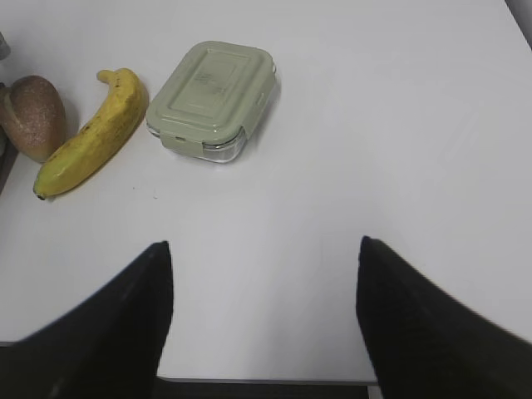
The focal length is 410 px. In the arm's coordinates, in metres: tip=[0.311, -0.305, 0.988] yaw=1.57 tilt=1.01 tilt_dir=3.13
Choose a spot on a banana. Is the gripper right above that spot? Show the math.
Banana: at (81, 155)
Spot straight below the gripper: (256, 380)
Error right in the image ~ -0.163 m
Error up in the image ~ 0.193 m
Image right, in the arm's axes = (cos(yaw), sin(yaw)) = (cos(1.57), sin(1.57)) = (0.001, 1.000)
Image up, in the arm's axes = (-sin(yaw), cos(yaw)) = (-1.000, 0.001)
Move = error right * image right + error up * image up = -0.163 * (0.001, 1.000) + 0.193 * (-1.000, 0.001) = (-0.193, -0.163) m
Target = tip + move = (0.311, -0.305) + (-0.193, -0.163) = (0.118, -0.468) m
Length of the move = sqrt((-0.193)**2 + (-0.163)**2) = 0.253 m
Lined up (within 0.02 m)? 0.253 >= 0.02, so no
